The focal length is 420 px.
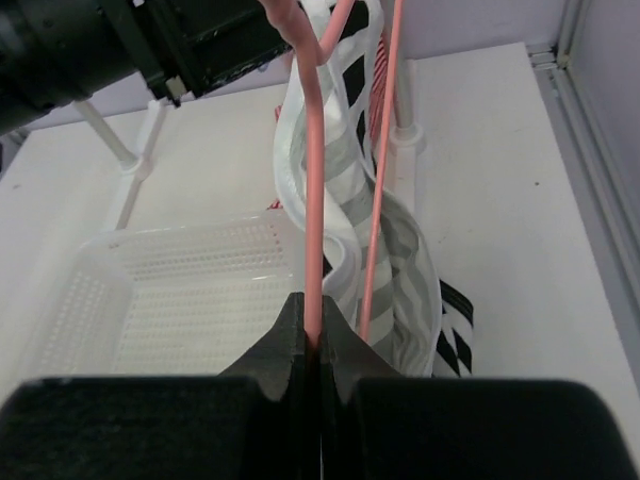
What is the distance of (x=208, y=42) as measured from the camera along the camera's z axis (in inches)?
8.23

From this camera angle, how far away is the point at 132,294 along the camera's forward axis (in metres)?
0.63

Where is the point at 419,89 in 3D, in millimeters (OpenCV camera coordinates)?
(173, -263, 736)

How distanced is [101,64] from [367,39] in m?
0.15

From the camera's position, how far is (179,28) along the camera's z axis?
197mm

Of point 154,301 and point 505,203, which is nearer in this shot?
point 505,203

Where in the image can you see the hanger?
[313,182]

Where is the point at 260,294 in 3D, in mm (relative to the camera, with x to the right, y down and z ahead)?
(-83, 76, 580)

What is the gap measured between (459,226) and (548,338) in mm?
180

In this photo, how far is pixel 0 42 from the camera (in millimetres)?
179

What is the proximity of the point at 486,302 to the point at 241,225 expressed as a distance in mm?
317

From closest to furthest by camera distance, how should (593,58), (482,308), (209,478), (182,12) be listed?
(209,478) → (182,12) → (482,308) → (593,58)

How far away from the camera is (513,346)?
1.526 feet

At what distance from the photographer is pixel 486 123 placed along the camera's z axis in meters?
0.66

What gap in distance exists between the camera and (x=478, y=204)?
57.8 centimetres

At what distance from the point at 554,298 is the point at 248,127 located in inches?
23.18

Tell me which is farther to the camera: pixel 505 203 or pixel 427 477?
pixel 505 203

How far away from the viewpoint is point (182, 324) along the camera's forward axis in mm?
584
